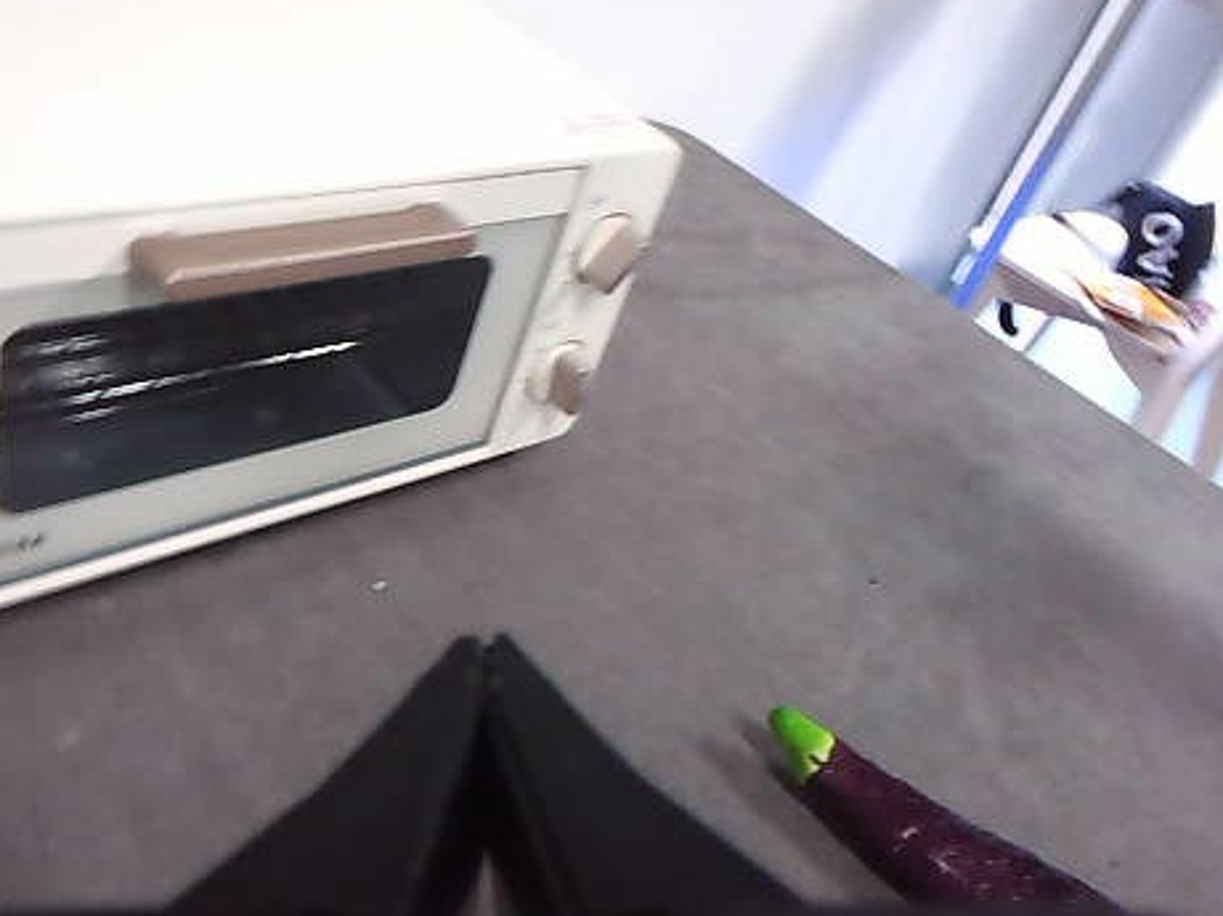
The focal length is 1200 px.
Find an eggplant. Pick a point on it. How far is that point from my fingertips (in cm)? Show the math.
Where the fingertips would meet: pixel (491, 723), depth ≈ 12.3 cm
Eggplant: pixel (919, 827), depth ≈ 51.1 cm
Forward = object depth - fingertip depth = 51.1 - 12.3 = 38.8 cm
Right of the fingertips ≈ 18.4 cm
Down from the fingertips ≈ 13.6 cm
Total distance = sqrt(forward^2 + right^2 + down^2) = sqrt(38.8^2 + 18.4^2 + 13.6^2) = 45.0 cm
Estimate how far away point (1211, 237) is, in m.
1.907
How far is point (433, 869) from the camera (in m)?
0.091
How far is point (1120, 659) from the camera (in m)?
0.687
